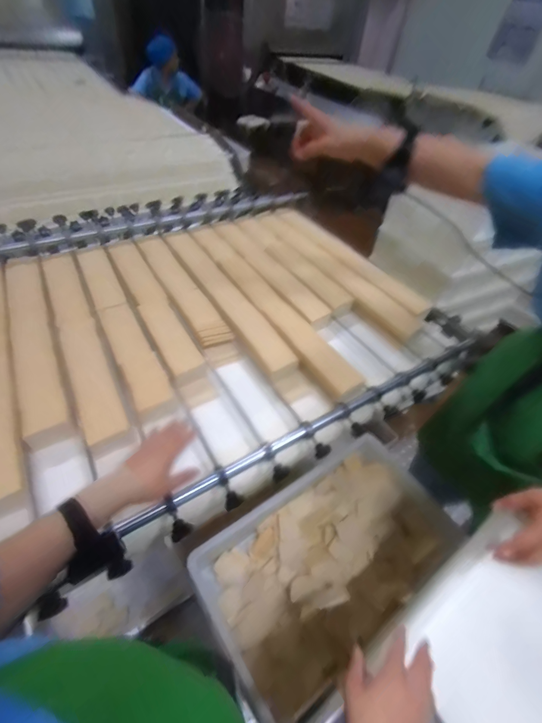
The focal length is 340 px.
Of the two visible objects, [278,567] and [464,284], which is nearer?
[278,567]

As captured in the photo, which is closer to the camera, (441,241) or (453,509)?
(453,509)

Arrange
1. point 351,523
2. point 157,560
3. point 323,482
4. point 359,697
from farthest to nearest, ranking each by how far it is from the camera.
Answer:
point 157,560
point 323,482
point 351,523
point 359,697

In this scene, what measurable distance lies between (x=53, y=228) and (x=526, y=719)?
1519 mm

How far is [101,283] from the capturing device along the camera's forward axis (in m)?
0.881

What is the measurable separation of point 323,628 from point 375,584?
157mm

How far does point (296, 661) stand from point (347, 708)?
0.454 metres

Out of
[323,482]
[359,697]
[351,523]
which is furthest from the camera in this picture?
[323,482]

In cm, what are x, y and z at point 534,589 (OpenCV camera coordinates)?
(46.0, 39.9, 59.5)

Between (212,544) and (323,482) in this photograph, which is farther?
(323,482)

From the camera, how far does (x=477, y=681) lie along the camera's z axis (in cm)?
56.1

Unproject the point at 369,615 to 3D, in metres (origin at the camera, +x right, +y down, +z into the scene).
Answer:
(0.228, 0.589, 0.789)

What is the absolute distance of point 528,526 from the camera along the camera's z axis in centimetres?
50.9

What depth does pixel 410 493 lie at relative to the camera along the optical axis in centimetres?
100.3

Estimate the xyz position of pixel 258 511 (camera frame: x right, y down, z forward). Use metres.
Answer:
(-0.033, 0.391, 0.888)

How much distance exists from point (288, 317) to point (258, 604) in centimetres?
70.4

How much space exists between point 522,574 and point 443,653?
0.642ft

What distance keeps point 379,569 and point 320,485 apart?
0.277 metres

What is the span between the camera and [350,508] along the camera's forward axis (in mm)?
965

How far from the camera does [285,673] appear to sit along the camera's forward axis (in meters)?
0.766

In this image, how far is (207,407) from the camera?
2.437 feet

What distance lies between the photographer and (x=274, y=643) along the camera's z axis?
2.610ft

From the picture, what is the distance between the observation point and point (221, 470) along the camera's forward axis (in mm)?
605
